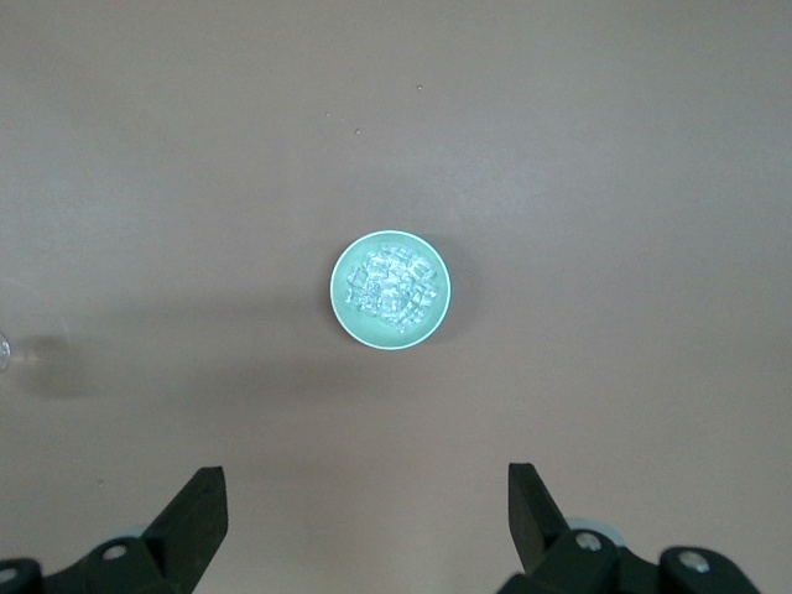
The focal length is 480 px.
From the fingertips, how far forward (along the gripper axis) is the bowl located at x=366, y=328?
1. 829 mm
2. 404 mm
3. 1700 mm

2. 404 mm

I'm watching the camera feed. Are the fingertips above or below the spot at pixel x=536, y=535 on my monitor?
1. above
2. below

1. above

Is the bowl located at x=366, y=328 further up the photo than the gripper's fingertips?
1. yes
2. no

1. yes

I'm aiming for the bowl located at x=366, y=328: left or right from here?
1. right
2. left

2. left

